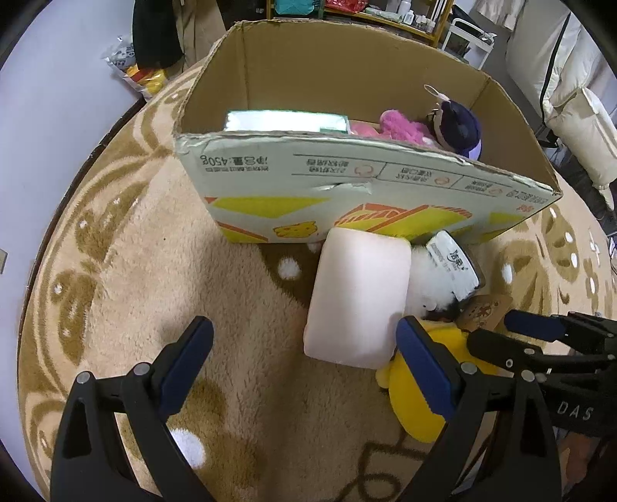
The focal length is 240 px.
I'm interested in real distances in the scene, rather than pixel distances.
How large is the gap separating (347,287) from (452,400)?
0.081 meters

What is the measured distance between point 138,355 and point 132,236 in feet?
0.319

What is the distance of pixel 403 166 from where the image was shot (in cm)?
8.6

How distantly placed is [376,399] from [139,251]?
0.217m

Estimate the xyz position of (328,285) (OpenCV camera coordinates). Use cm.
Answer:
(1.3, 1.8, 12.7)

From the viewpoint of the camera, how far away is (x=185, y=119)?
0.075m

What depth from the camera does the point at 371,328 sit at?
120 mm

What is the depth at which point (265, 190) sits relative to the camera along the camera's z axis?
0.105 metres

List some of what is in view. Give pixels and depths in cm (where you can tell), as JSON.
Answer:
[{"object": "bag", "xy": [135, 73]}, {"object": "grey wall", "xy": [39, 96]}, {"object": "yellow plush", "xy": [410, 401], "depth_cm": 11.4}, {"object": "purple plush", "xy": [461, 129], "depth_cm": 13.3}, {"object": "black tissue pack", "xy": [453, 266], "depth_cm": 13.3}, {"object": "cardboard box", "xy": [347, 181], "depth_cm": 9.9}]

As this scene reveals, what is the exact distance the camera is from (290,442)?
0.129 meters

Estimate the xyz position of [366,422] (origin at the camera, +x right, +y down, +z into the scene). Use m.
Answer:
(0.046, 0.125, 0.138)

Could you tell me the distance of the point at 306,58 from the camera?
0.502 feet

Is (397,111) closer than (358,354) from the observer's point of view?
No

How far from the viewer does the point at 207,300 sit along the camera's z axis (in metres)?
0.159

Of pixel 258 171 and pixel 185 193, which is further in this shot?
pixel 185 193

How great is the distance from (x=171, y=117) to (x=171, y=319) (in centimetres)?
25.4

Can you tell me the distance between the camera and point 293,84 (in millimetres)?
180

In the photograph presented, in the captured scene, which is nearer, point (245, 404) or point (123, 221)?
point (245, 404)
